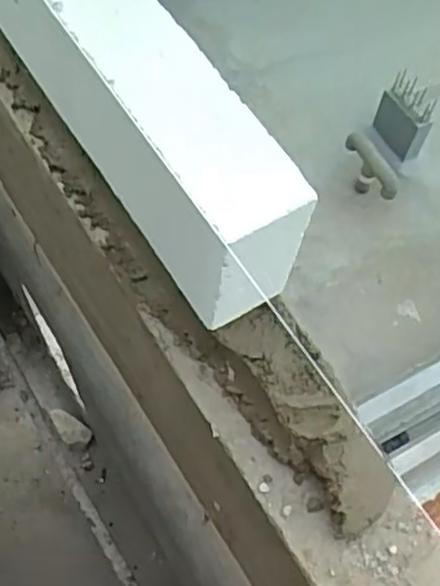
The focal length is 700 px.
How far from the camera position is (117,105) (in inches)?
26.05

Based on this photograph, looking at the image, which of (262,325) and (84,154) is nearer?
(262,325)

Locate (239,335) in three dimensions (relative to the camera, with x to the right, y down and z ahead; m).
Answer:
(0.021, 0.047, 0.759)

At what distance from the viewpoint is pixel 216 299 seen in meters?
0.696

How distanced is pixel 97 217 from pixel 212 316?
0.684 ft

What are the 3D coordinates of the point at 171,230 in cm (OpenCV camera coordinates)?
(-5.0, -6.4, 71.6)

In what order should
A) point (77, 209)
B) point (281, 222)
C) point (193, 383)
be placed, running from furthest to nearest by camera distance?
point (77, 209) > point (193, 383) > point (281, 222)

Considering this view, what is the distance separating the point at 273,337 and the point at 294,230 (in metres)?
0.157

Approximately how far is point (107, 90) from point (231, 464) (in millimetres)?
418

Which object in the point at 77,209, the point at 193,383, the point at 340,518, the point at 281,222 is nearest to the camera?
the point at 281,222

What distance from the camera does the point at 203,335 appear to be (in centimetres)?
78.1

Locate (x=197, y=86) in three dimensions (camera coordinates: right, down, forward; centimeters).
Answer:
(-2.3, -20.2, 69.0)

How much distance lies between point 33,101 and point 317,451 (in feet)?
1.864

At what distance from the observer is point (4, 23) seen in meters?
0.887

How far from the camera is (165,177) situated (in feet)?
2.165

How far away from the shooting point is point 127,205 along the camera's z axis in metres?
0.806

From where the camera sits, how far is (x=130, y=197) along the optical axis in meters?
0.777

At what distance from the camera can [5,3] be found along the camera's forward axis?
0.825 metres

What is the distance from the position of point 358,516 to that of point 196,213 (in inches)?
13.81

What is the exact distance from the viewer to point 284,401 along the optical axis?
73.3 centimetres

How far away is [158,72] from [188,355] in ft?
1.010

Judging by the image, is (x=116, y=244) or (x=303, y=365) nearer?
(x=303, y=365)

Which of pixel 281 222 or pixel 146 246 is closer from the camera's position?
pixel 281 222
